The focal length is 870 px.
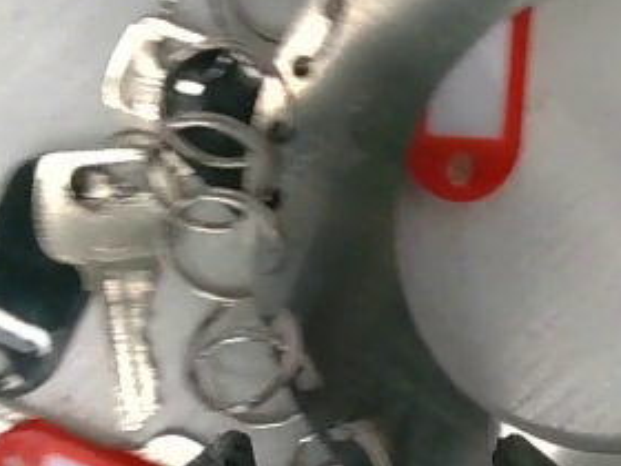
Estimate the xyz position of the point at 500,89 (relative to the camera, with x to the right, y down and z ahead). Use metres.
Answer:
(0.035, -0.026, 0.160)

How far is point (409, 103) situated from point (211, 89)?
0.036 metres

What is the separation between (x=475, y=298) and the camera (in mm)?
162

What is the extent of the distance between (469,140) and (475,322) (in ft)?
0.111

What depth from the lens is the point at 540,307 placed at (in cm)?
16.2

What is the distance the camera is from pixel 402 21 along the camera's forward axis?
0.525ft

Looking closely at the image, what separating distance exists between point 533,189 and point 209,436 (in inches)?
3.06

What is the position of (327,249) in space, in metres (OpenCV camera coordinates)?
(0.003, 0.003, 0.162)

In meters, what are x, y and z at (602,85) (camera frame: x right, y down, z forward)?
(0.054, -0.027, 0.159)

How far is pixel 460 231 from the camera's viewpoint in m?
0.162

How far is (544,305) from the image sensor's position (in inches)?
6.36

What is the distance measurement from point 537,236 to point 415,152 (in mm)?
28

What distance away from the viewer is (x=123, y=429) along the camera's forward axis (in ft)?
0.550

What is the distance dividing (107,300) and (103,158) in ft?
0.086

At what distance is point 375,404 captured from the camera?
164mm

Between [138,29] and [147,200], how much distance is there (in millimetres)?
30

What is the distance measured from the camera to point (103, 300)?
16.6 cm

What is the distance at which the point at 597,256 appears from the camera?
161mm
